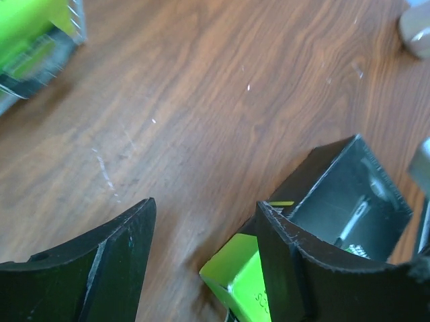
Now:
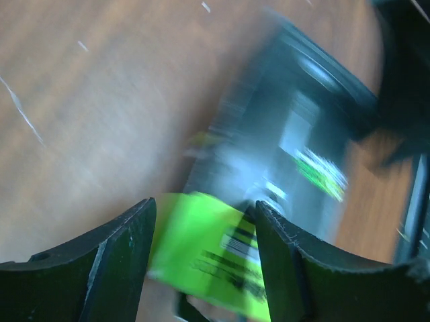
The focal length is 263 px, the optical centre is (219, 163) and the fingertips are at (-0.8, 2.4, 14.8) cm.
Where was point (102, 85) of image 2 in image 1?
[167, 153]
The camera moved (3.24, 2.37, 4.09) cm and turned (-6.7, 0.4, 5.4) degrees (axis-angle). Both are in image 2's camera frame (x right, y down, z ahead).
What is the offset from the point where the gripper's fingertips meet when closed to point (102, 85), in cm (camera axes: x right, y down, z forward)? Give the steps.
Match in image 1: (167, 153)
Lens distortion: small
With the camera's turn undone = (167, 153) rotated by (6.7, -0.4, -5.4) degrees = (162, 127)
Parallax in x = 162 - 102 = 60 px
Pixels from centre = 162 - 219 = -57 px
Depth = (focal length · move right - pixels from centre · move ahead) / parallax = (263 · 3.24 - (-57) · 4.09) / 60 = (852.12 - (-233.13)) / 60 = 1085.25 / 60 = 18.1 cm
Right of the camera = (x - centre x) · depth / focal length = (102 - 219) · 18.1 / 263 = -8.1 cm
Down from the camera = (y - centre y) · depth / focal length = (85 - 163) · 18.1 / 263 = -5.4 cm
Offset = (right, down, depth) - fingertips = (-8.1, -5.4, 18.1) - (-0.8, 2.4, 14.8) = (-7.3, -7.8, 3.3) cm
Between the fingers? no
